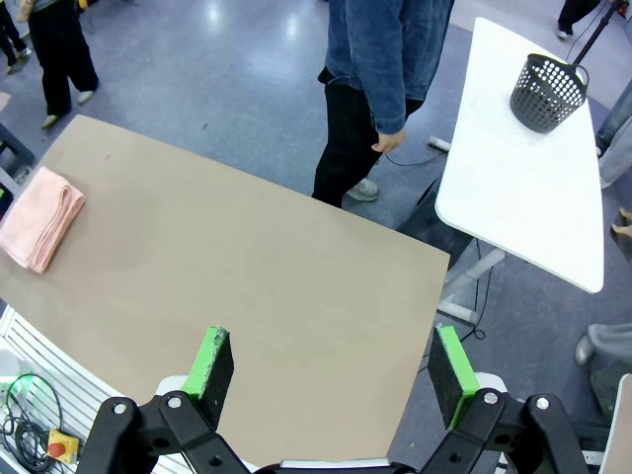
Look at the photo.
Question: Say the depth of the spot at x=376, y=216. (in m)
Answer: Approximately 1.88m.

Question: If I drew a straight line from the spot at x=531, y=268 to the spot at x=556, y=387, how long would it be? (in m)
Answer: Approximately 0.71m.

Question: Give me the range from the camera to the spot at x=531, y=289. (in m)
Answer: Approximately 1.74m.

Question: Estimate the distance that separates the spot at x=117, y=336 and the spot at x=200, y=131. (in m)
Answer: Approximately 1.61m.

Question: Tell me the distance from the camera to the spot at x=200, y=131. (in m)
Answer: Approximately 2.01m.

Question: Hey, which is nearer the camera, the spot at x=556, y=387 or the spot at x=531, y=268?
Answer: The spot at x=556, y=387.

